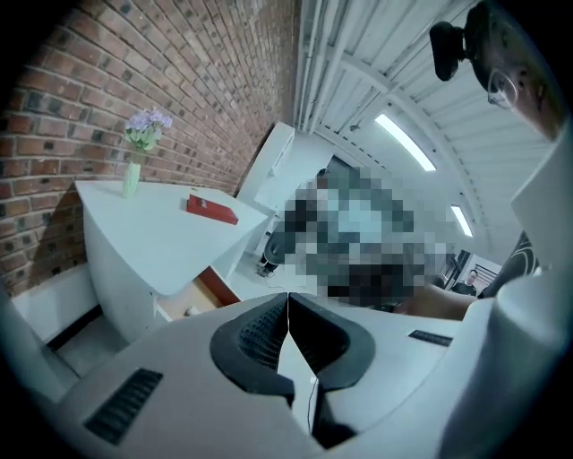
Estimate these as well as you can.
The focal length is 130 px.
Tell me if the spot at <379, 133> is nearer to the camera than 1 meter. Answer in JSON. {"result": false}
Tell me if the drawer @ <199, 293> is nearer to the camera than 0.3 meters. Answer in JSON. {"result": false}
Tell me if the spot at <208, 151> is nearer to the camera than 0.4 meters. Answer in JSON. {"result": false}
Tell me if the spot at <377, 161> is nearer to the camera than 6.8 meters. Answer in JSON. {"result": true}
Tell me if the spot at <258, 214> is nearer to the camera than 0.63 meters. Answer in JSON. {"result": false}
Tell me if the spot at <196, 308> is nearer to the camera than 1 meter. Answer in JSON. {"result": true}
